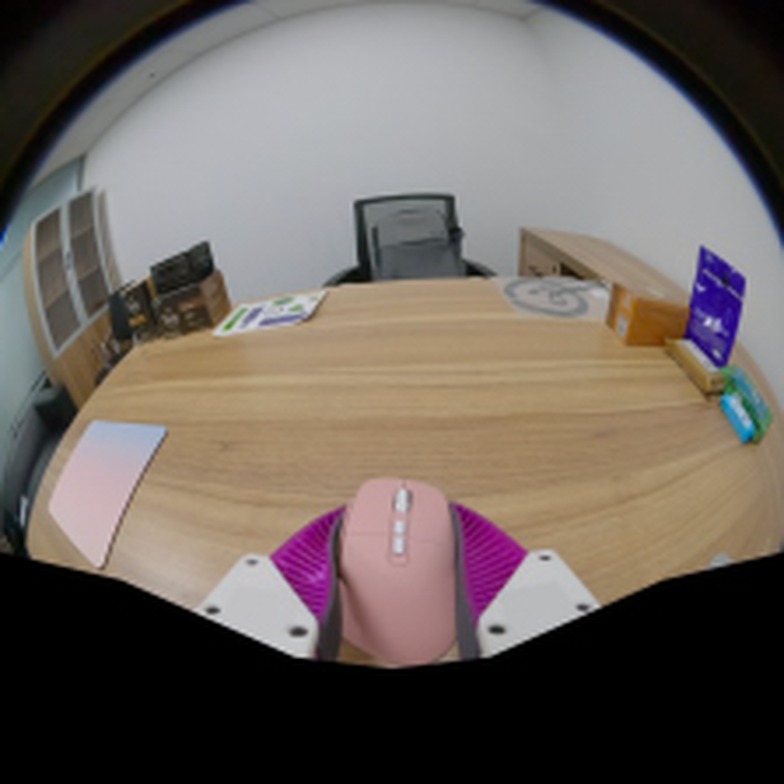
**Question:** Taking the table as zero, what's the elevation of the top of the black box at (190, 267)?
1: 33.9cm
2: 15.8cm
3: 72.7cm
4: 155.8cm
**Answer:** 2

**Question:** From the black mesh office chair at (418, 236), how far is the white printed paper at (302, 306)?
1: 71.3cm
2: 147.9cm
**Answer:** 1

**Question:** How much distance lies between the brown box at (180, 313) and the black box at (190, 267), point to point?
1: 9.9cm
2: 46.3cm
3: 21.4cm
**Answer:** 1

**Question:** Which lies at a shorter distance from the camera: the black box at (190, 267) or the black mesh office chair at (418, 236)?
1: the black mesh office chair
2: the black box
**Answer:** 2

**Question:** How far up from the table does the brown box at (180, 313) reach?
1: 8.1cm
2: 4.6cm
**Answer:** 1

